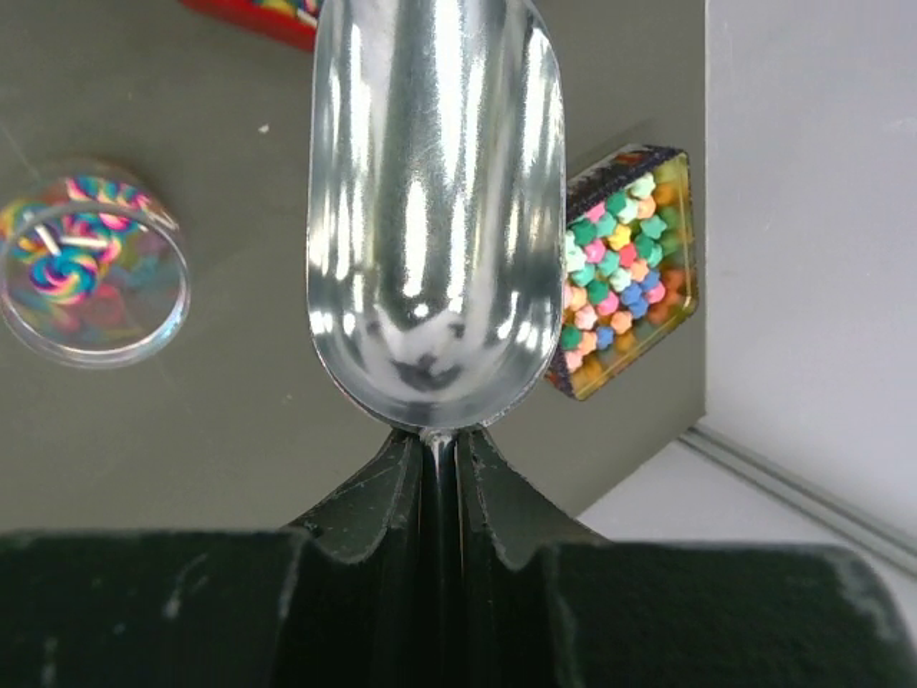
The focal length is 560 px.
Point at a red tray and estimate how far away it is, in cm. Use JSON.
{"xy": [281, 27], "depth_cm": 29.9}
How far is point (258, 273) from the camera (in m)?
0.362
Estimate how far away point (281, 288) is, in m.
0.373
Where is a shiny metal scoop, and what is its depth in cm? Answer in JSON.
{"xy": [434, 244], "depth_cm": 12.1}
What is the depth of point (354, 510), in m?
0.084
